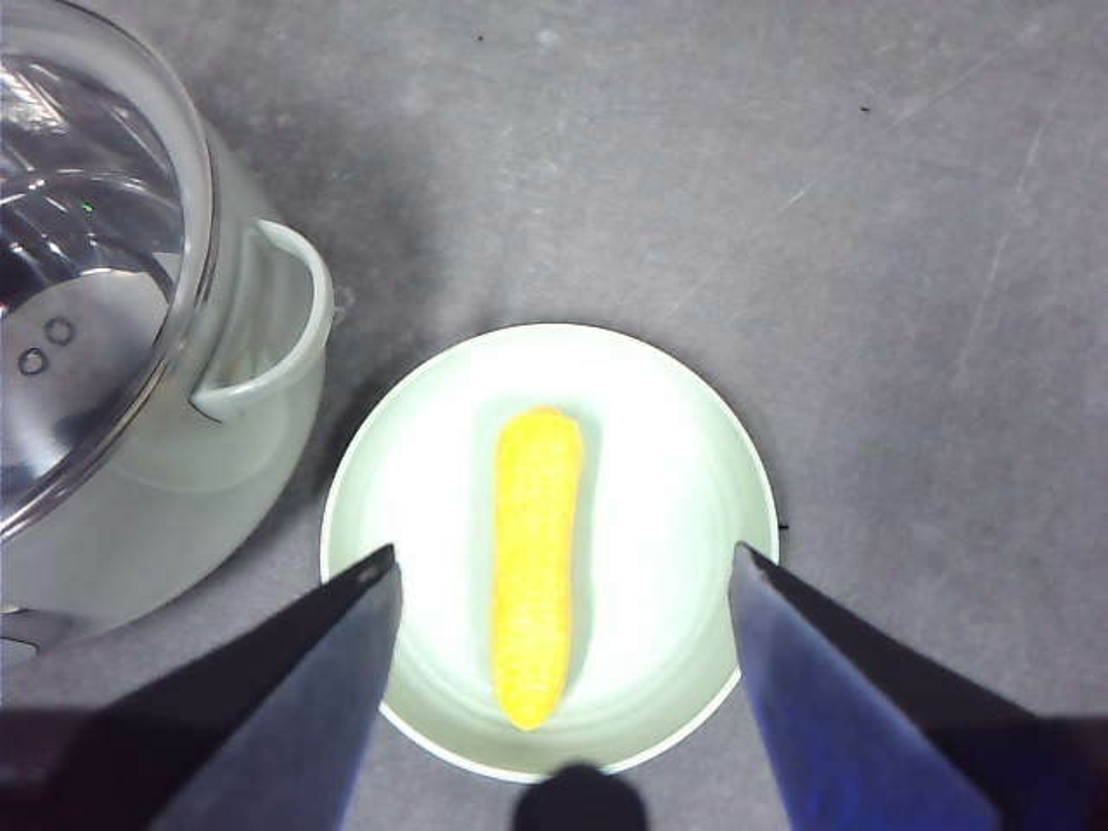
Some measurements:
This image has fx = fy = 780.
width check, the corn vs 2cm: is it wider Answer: yes
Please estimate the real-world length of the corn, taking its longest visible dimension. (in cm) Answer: 13.4cm
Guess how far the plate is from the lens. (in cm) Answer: 36.9cm
